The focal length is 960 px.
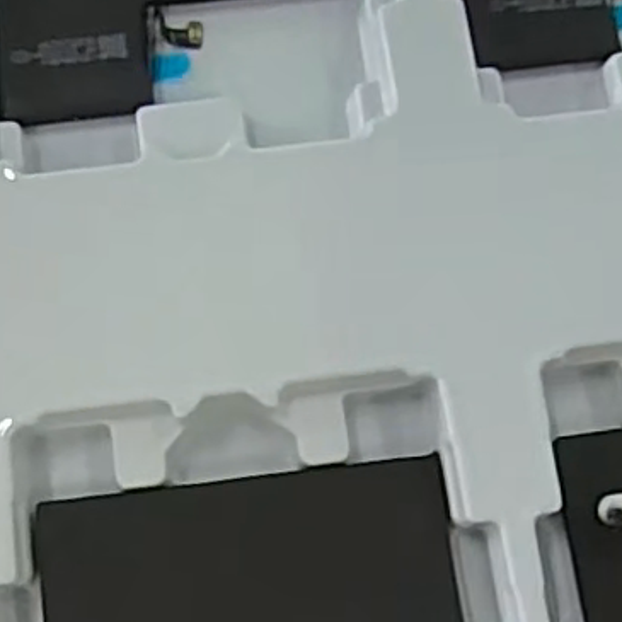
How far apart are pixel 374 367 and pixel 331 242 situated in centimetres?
2.5

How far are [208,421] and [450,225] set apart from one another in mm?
60

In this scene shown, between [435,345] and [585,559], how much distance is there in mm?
50

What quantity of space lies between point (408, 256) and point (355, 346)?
20 mm

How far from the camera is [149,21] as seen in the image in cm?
20.5

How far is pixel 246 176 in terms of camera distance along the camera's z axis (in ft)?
0.623

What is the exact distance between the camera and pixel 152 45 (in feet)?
0.675

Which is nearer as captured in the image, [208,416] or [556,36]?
[208,416]

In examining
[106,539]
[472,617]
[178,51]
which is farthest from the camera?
[106,539]

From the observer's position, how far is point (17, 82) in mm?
199

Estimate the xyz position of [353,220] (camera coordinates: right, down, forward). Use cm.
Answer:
(0.8, -1.7, 18.7)

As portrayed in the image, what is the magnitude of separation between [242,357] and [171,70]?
0.067 meters

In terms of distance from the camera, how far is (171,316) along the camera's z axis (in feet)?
0.596

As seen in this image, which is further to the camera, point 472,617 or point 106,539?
point 106,539

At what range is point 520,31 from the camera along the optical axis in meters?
0.210

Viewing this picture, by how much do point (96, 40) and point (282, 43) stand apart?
40mm

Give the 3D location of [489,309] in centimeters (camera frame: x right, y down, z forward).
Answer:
(3.4, 0.0, 18.5)

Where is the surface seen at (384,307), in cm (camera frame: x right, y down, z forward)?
(1.4, -0.1, 18.4)

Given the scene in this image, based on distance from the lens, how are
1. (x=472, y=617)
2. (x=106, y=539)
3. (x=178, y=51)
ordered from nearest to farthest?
(x=472, y=617) → (x=178, y=51) → (x=106, y=539)

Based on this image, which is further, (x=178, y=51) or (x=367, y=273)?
(x=178, y=51)

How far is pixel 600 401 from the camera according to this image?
7.68 inches

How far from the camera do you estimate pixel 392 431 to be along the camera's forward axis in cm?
19.0

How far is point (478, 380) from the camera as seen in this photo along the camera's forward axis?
0.182 meters
